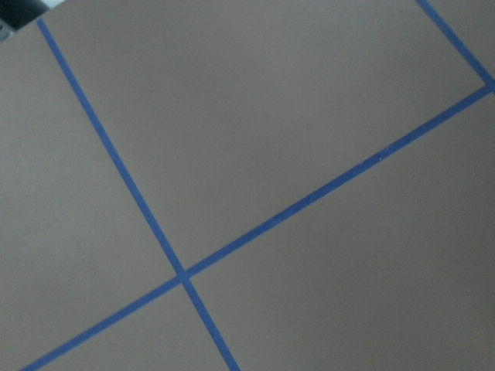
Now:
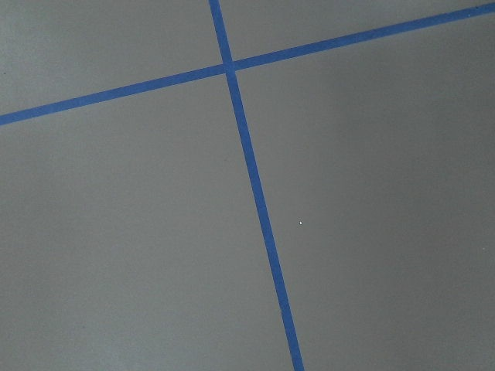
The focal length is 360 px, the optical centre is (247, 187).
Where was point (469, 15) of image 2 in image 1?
[381, 157]
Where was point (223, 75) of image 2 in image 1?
[180, 285]
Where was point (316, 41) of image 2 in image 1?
[252, 228]
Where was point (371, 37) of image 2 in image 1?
[299, 208]
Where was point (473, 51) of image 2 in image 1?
[398, 189]
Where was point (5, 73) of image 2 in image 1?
[0, 341]
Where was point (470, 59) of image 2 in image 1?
[398, 197]
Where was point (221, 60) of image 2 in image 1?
[174, 273]
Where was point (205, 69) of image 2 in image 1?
[163, 285]
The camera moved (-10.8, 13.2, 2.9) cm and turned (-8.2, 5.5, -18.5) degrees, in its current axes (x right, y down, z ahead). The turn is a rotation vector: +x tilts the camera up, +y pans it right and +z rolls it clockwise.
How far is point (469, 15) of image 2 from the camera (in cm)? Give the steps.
Same point in image 1: (381, 157)
Lens distortion: small
Corrected for the turn = (381, 157) rotated by (8.2, -5.5, 18.5) degrees = (356, 145)
Shift in y = 145 − 15 = 130 px
Pixels from centre = 145 − 187 = -42 px
Depth = (focal length × move down − pixels from centre × move ahead) ÷ shift = (360 × 13.2 − (-42) × 2.9) ÷ 130 = (4752 − (-121.8)) ÷ 130 = 4873.8 ÷ 130 = 37.5 cm
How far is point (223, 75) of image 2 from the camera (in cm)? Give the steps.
Same point in image 1: (180, 285)
Lens distortion: small
Corrected for the turn = (180, 285) rotated by (8.2, -5.5, 18.5) degrees = (126, 202)
Shift in y = 202 − 75 = 127 px
Pixels from centre = 202 − 187 = 15 px
Depth = (focal length × move down − pixels from centre × move ahead) ÷ shift = (360 × 13.2 − 15 × 2.9) ÷ 127 = (4752 − 43.5) ÷ 127 = 4708.5 ÷ 127 = 37.1 cm
